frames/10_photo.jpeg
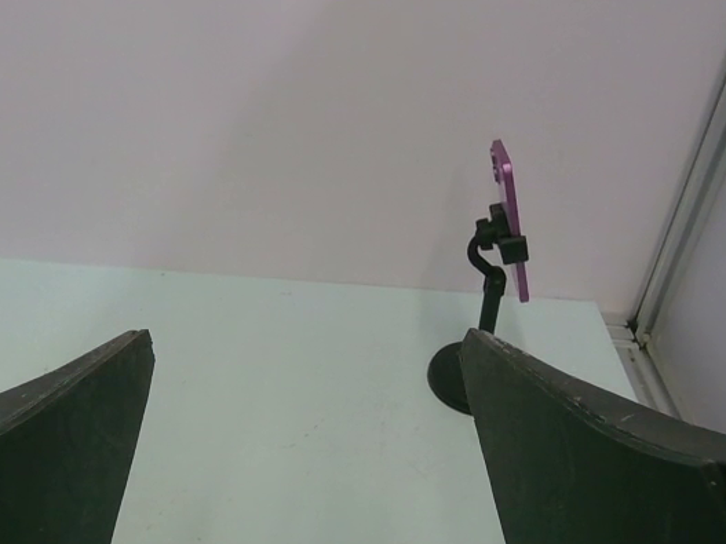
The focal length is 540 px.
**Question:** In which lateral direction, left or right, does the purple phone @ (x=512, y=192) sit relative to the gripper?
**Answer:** right

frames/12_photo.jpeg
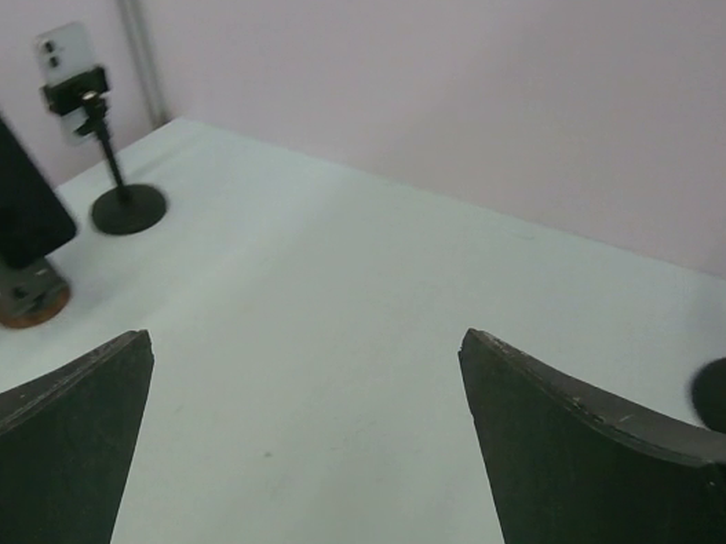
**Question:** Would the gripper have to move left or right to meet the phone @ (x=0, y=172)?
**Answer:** left

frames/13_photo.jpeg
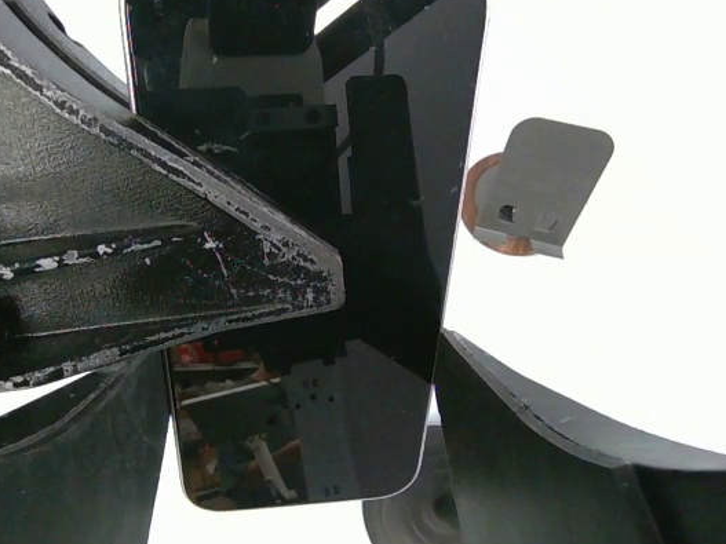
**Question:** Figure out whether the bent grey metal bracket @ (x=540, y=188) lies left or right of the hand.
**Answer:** right

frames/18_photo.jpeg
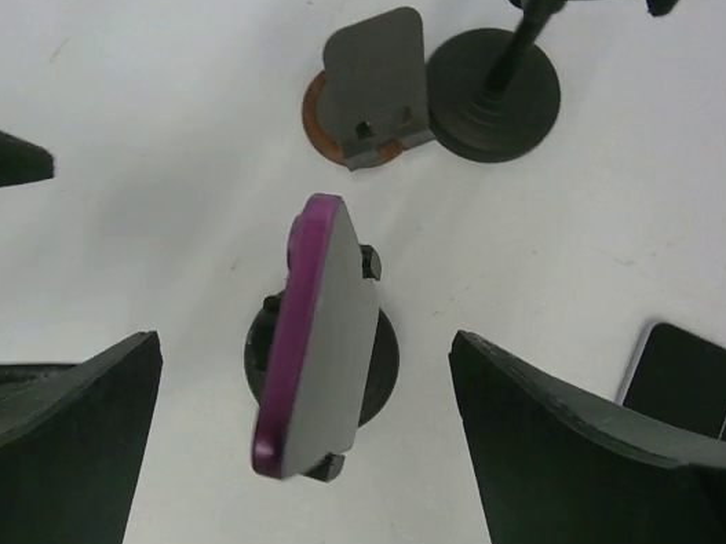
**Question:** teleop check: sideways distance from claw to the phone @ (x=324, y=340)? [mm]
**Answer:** right 5 millimeters

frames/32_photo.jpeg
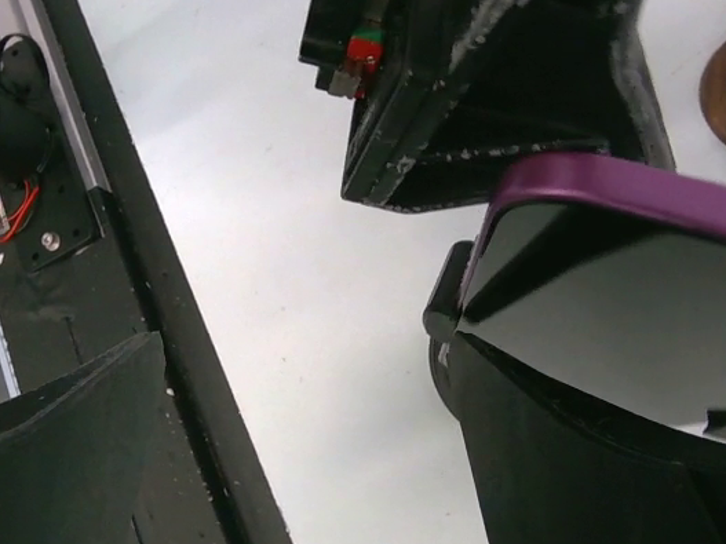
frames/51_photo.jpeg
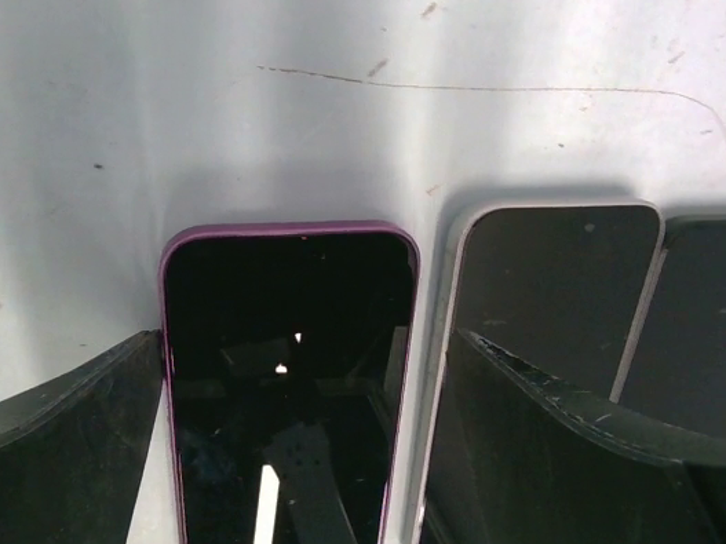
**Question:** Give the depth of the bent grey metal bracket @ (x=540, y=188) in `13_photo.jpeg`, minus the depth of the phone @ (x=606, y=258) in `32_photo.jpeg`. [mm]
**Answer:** 303 millimeters

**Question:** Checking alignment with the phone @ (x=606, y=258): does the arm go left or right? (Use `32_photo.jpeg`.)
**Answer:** right

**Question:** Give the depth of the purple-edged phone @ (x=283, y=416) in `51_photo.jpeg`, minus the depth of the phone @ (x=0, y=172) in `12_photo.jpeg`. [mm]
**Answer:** -288 millimeters

